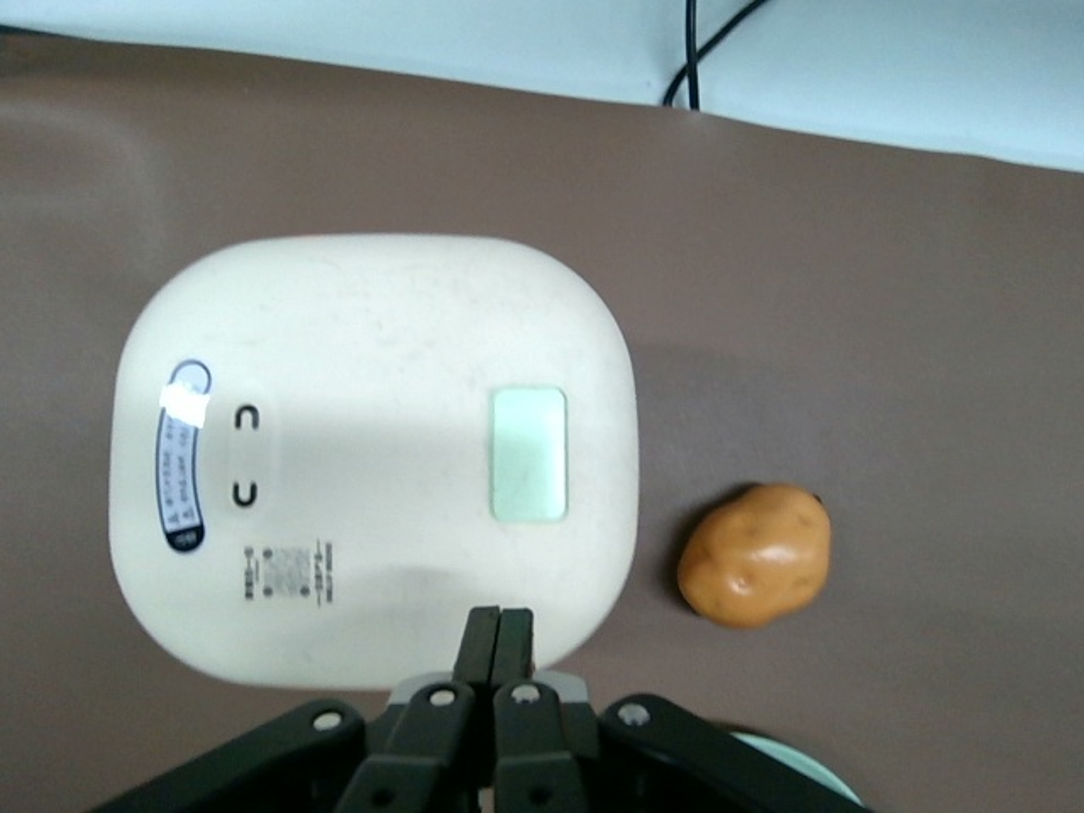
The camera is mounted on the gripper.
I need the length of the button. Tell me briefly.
Around 45 mm, longest side.
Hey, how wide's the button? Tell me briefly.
It measures about 25 mm.
